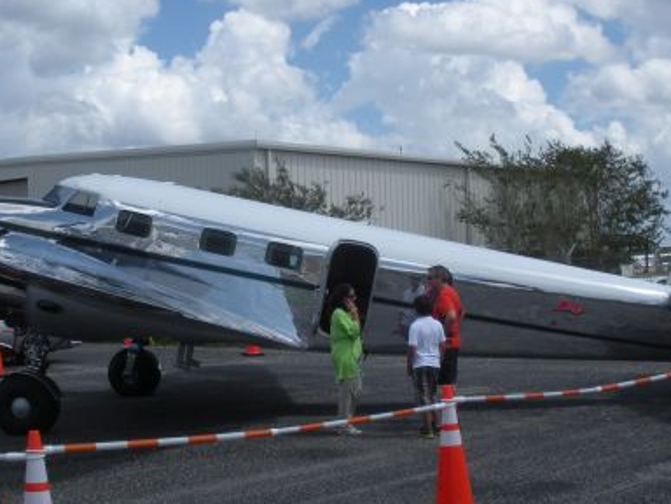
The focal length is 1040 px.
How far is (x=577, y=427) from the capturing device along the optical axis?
1106cm

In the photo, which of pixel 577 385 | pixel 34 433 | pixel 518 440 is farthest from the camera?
pixel 577 385

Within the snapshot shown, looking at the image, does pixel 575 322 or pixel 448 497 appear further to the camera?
pixel 575 322

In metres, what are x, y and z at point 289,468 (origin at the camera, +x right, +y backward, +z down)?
(-0.41, -9.52, 1.94)

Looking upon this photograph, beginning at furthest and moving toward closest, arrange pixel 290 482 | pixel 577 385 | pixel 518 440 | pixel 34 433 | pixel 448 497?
pixel 577 385 → pixel 518 440 → pixel 290 482 → pixel 448 497 → pixel 34 433

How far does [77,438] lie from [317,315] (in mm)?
2884

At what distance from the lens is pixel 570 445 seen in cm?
1010

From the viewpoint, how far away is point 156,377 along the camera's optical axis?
1473cm

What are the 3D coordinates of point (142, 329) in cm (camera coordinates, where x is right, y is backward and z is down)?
(-216, -1180, 87)

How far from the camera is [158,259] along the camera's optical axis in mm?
11851

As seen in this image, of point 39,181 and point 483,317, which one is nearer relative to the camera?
point 483,317

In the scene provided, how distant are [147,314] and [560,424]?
4.65 meters

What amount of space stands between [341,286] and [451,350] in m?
1.37

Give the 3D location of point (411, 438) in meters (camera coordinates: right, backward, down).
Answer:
(0.79, -10.87, 1.92)

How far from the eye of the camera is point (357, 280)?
12.1 meters

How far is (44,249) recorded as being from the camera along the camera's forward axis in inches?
473

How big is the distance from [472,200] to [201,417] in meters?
27.4

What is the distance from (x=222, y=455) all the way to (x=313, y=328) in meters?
2.01

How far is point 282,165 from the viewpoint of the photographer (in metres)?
33.7

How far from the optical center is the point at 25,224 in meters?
12.2

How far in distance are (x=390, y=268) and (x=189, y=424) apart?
292cm

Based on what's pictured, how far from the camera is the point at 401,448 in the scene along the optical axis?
1028cm

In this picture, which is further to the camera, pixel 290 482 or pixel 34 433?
pixel 290 482
